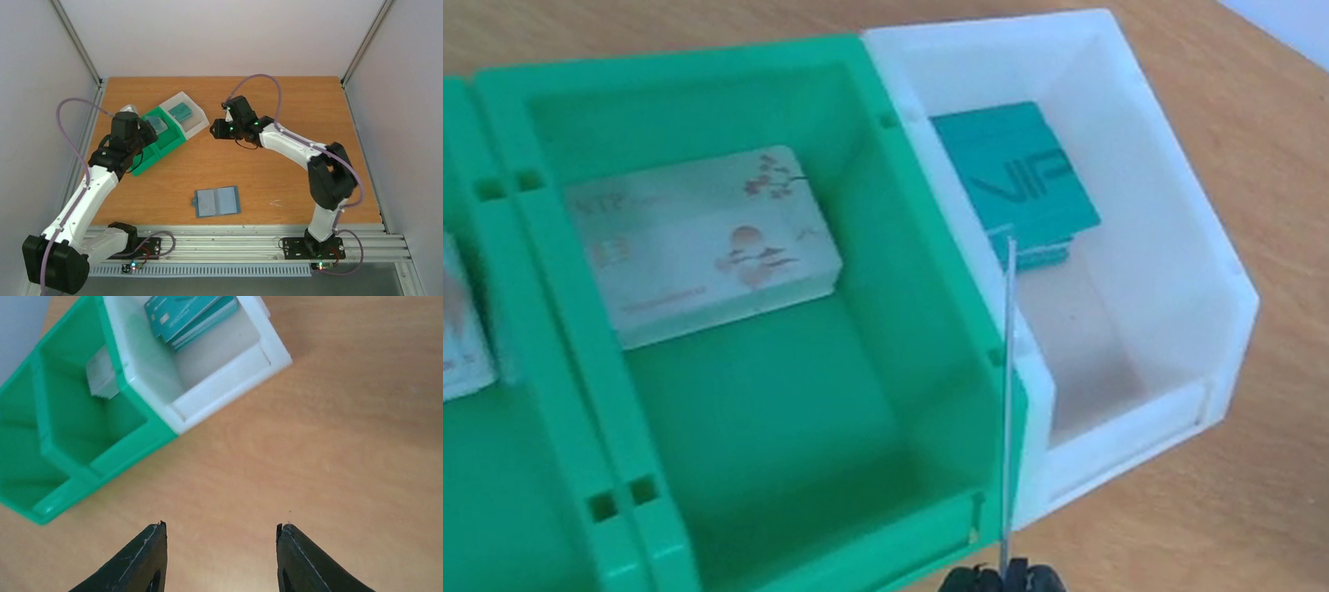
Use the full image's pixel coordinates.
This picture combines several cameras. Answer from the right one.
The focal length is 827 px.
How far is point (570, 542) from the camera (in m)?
0.259
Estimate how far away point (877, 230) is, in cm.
29.5
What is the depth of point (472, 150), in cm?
21.4
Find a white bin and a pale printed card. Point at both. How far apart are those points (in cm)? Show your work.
White bin: at (1183, 274), depth ≈ 34.8 cm
Pale printed card: at (704, 245), depth ≈ 28.9 cm
Gap across the image ≈ 18.1 cm
Depth gap = 34.8 − 28.9 = 5.9 cm
Distance = √(gap across the image² + depth gap²) = √(18.1² + 5.9²) = 19.0 cm
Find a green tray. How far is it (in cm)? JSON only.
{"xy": [825, 458], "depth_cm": 30.6}
